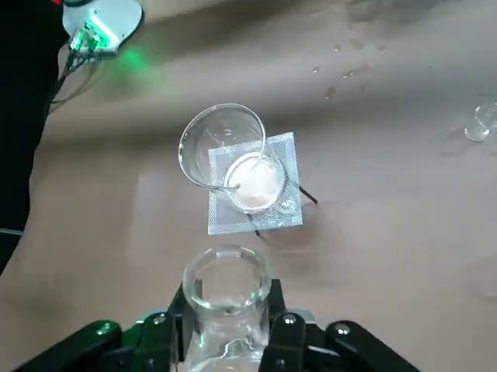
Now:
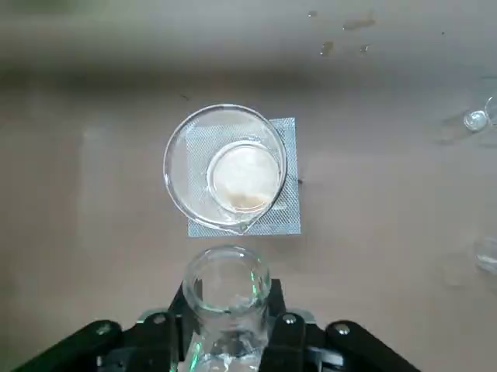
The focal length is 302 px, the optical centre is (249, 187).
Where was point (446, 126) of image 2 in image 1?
[449, 139]
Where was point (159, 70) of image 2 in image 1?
hidden
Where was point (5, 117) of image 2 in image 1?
[87, 172]
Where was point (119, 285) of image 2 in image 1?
[157, 306]
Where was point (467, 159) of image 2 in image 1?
[477, 166]
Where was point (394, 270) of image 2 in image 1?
[419, 281]
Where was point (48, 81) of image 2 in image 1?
[119, 143]
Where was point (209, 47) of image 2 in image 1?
[236, 104]
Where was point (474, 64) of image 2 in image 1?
[464, 86]
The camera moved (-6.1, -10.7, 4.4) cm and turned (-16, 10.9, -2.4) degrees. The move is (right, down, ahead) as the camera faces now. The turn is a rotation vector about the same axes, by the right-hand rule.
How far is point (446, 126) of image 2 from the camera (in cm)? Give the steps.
In image 1: (449, 139)
Lens distortion: small
With the camera's turn undone = (449, 139) rotated by (16, -10.9, 2.4) degrees = (390, 63)
Parallax in y = 63 - 126 = -63 px
Pixels from centre = 63 - 187 = -124 px
Depth = (focal length · move down - pixels from centre · move ahead) / parallax = (302 · (-10.7) - (-124) · 4.4) / (-63) = (-3231.4 - (-545.6)) / (-63) = -2685.8 / (-63) = 42.6 cm
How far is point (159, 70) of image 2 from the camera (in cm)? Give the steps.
In image 1: hidden, so can't triangulate
Depth ≈ 49.0 cm
